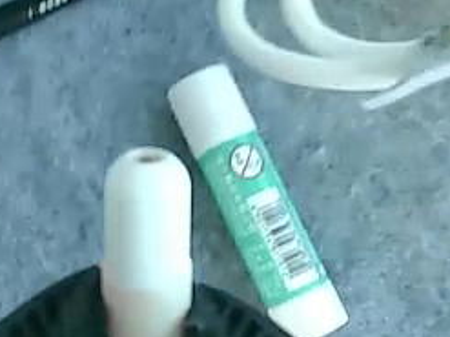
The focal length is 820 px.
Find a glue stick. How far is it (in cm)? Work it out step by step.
Position in the image: (215, 119)
Edges: (224, 221), (285, 191)
Span in pixels = √((285 - 224)² + (221 - 191)²) = 68 px
True span ≈ 1.9 cm
Distance = focal length × true span / span in pixels = 820 × 1.9 / 68 = 22.9 cm
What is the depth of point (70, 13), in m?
0.249
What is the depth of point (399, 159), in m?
0.255
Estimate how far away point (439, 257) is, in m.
0.248
